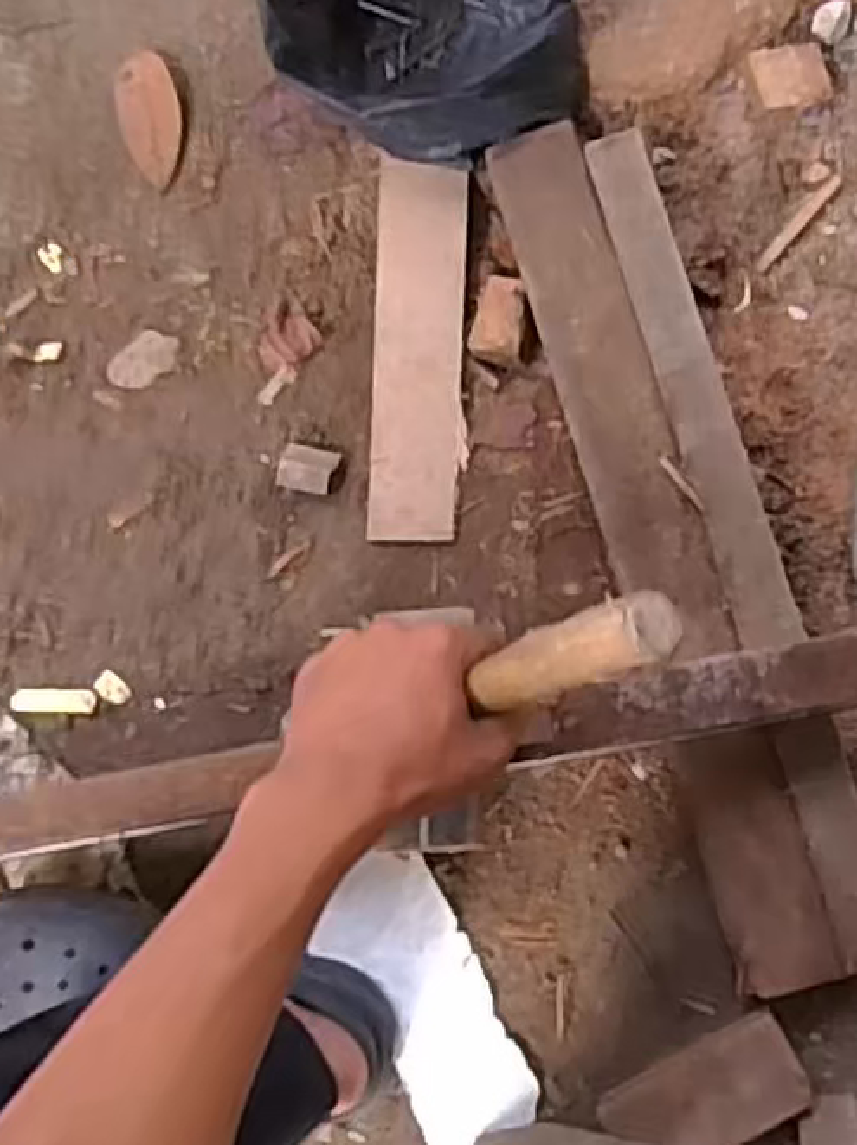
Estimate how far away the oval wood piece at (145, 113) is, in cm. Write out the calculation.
Opposite edges: (139, 50), (165, 191)
Actual size ~ 10.1 cm
Size in pixels = sqrt((165 - 139)**2 + (191 - 50)**2) = 143 px
Focal length ~ 1150 px
Depth = focal length * actual size / size in pixels = 1150 * 10.1 / 143 = 81.2 cm
